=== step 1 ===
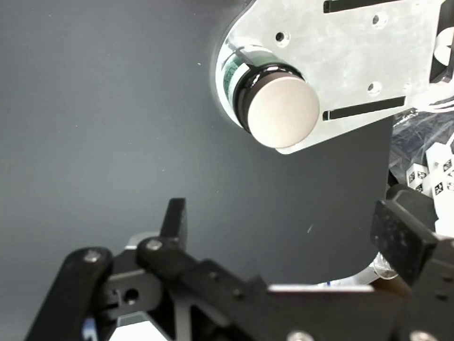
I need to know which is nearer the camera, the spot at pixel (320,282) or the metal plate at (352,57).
the metal plate at (352,57)
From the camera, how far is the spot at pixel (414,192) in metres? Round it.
0.67 m
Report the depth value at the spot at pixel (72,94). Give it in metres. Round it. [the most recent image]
0.36 m
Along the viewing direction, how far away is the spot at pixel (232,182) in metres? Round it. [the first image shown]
0.44 m
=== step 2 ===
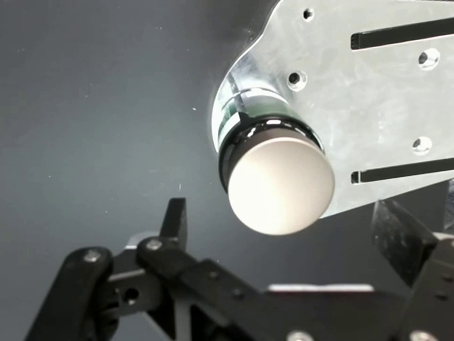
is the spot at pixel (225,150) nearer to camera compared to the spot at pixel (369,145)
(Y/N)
Y
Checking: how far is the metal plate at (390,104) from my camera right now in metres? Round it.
0.28 m
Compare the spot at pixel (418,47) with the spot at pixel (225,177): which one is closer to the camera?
the spot at pixel (225,177)
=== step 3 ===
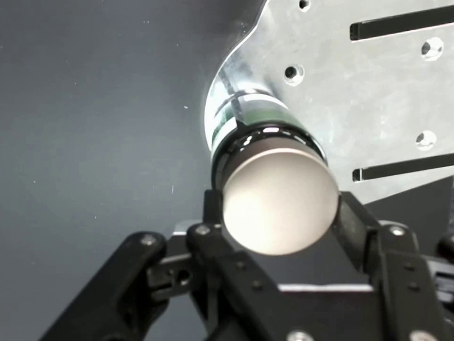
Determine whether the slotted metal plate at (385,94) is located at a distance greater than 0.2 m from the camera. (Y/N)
Y
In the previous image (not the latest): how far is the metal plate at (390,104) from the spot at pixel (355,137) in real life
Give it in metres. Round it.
0.04 m
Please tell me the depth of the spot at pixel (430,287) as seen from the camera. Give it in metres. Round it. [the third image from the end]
0.09 m
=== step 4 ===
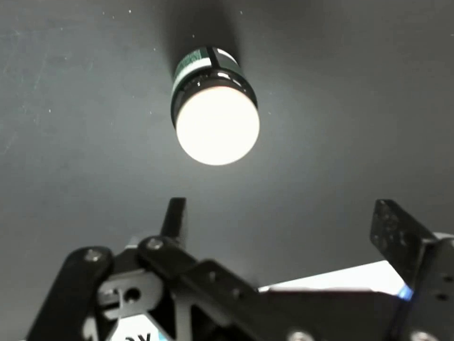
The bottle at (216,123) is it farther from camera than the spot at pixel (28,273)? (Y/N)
N
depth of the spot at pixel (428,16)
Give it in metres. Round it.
0.32 m
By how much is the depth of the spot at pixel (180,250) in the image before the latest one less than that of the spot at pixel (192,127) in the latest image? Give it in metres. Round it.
0.11 m
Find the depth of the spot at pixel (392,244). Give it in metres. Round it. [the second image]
0.14 m
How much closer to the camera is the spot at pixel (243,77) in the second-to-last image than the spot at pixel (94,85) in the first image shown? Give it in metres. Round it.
0.10 m
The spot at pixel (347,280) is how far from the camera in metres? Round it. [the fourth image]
0.49 m
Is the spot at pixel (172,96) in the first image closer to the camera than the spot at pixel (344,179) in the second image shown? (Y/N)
N
